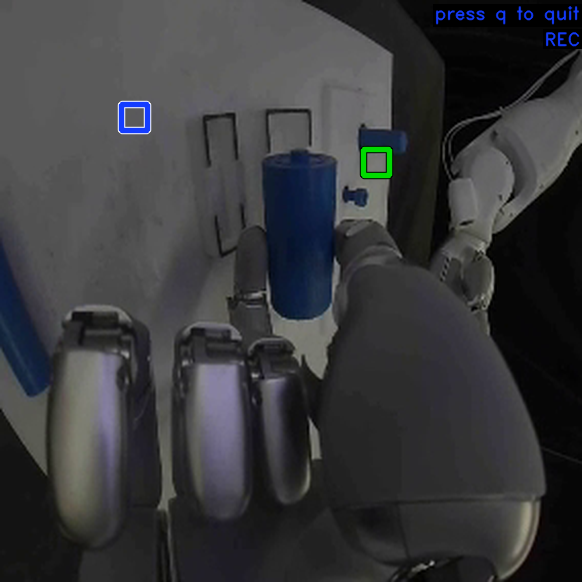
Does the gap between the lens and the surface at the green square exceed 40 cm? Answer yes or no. no
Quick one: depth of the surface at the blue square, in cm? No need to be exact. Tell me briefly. Roughly 10 cm.
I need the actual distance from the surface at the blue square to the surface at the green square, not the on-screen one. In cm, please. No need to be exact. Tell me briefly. Around 24 cm, point to point.
